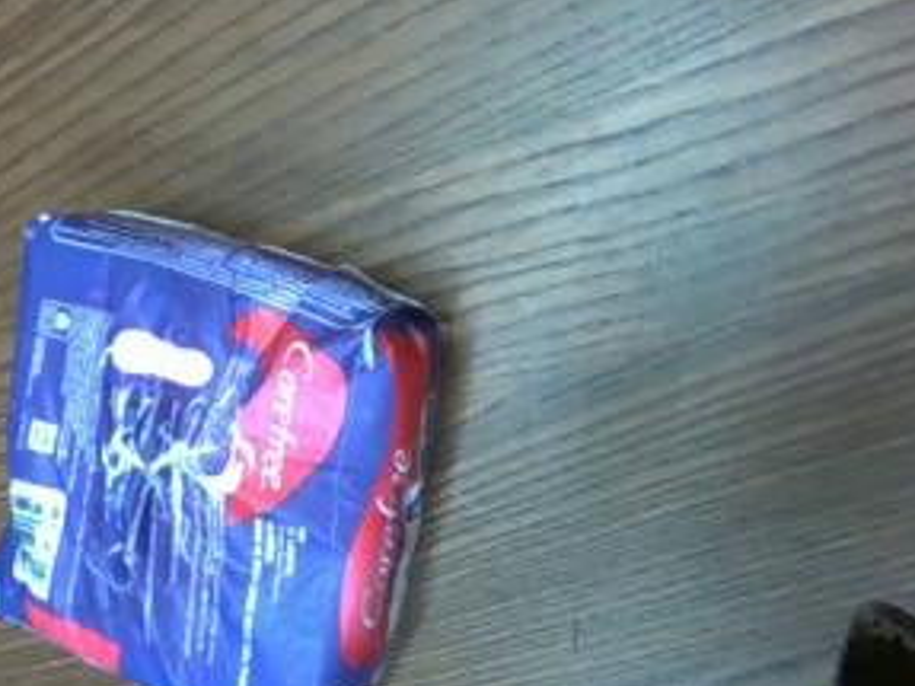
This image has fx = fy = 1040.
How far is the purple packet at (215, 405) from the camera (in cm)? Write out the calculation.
Real size ≈ 12.5 cm
Edge pixels: (146, 684), (255, 247)
Size in the image = √((255 − 146)² + (684 − 247)²) = 450 px
Depth = focal length × real size / size in the image = 1040 × 12.5 / 450 = 28.9 cm
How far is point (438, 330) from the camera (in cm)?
29.9
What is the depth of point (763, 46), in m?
0.28
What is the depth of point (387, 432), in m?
0.27
